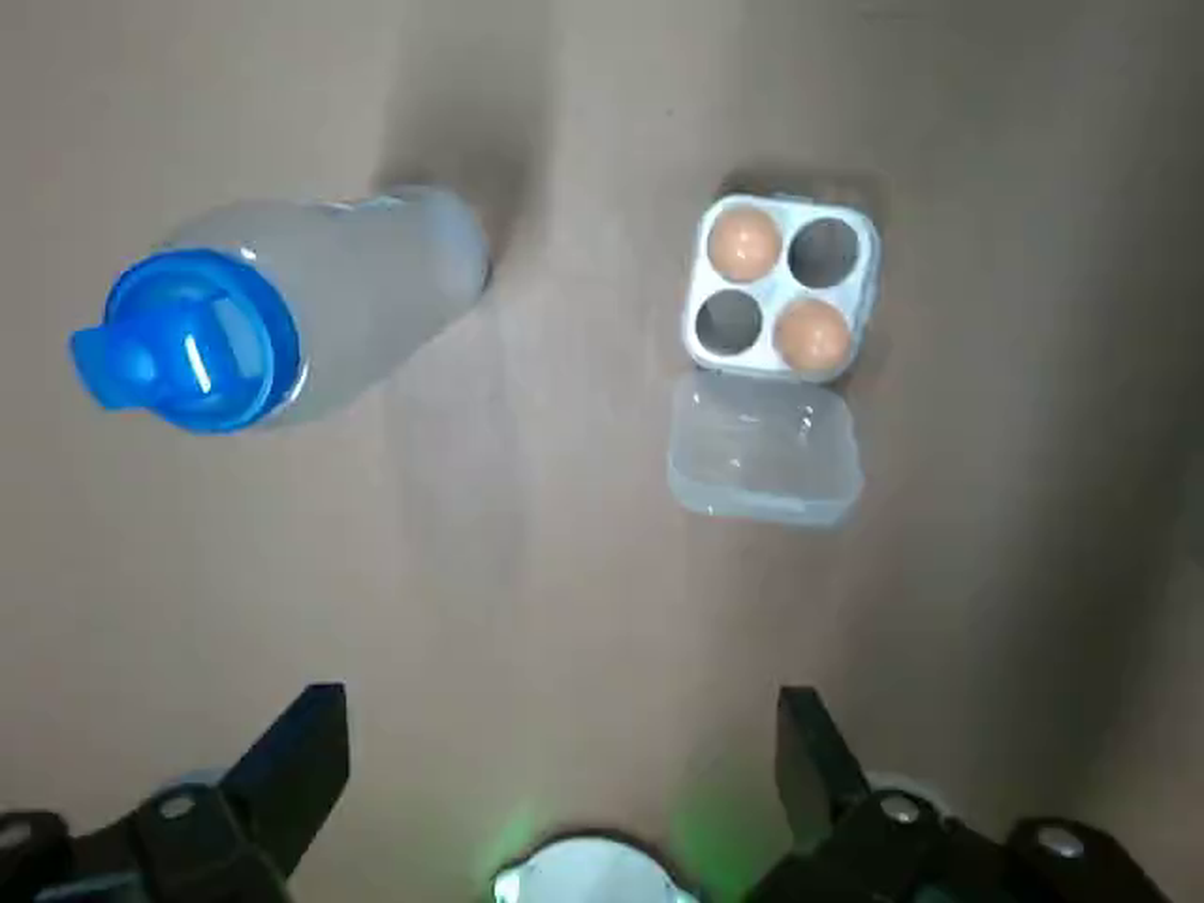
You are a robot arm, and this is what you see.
width (the brown egg at [745, 239]) (mm) = 41
sensor-to-small egg carton at [830, 254] distance (mm) = 423
required jaw opening for the small egg carton at [830, 254] (mm) = 105
nearer the camera, the blue-capped bottle at [273, 309] or the brown egg at [745, 239] = blue-capped bottle
